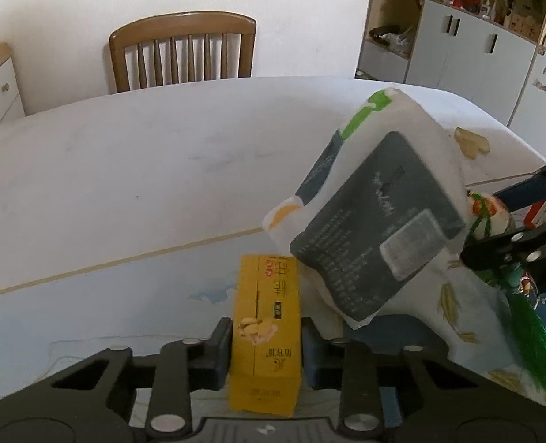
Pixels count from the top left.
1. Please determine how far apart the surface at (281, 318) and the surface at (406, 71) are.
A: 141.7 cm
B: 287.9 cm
B
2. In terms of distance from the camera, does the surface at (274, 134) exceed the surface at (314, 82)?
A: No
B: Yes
A
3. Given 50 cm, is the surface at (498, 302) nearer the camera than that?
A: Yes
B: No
A
